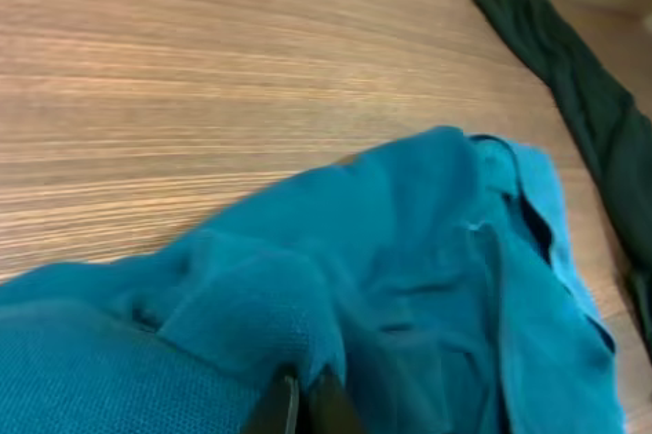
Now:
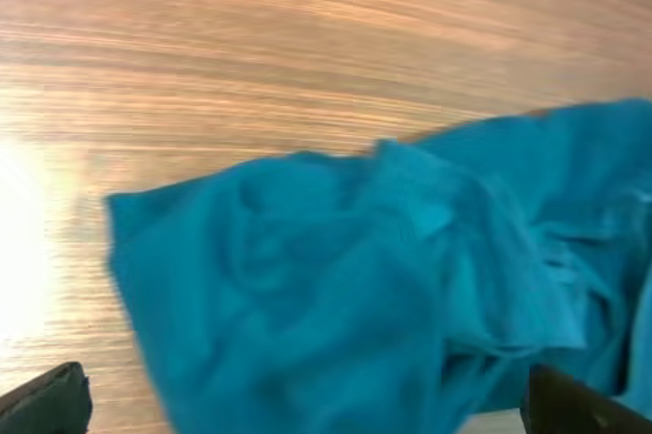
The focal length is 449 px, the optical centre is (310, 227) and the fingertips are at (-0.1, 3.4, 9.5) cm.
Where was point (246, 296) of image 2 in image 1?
out of view
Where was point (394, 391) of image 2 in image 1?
out of view
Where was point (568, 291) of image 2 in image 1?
[420, 359]
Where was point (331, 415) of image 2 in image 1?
out of view
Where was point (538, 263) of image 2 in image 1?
[376, 336]
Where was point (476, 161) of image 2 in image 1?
[287, 226]
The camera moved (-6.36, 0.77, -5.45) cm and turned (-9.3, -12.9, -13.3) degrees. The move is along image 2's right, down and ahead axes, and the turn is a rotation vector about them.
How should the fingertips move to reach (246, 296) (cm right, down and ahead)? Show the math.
Match in image 1: out of view, so can't triangulate
Depth ~ 22.8 cm
Right of the camera = (x - centre x) * depth / focal length = (246 - 310) * 22.8 / 449 = -3.2 cm
Down from the camera = (y - centre y) * depth / focal length = (296 - 227) * 22.8 / 449 = 3.5 cm
Offset = (right, down, depth) - fingertips = (-3.2, 3.5, 22.8) - (-0.1, 3.4, 9.5) = (-3.1, 0.1, 13.3) cm
Would closing now pinch that exact spot? no
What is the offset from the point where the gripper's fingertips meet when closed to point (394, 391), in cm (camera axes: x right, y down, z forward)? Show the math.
Match in image 1: out of view, so can't triangulate
Depth ~ 23.5 cm
Right of the camera ~ 4.5 cm
Down from the camera ~ 8.7 cm
Offset = (right, down, depth) - fingertips = (4.5, 8.7, 23.5) - (-0.1, 3.4, 9.5) = (4.6, 5.3, 14.0) cm
Would closing now pinch that exact spot? no
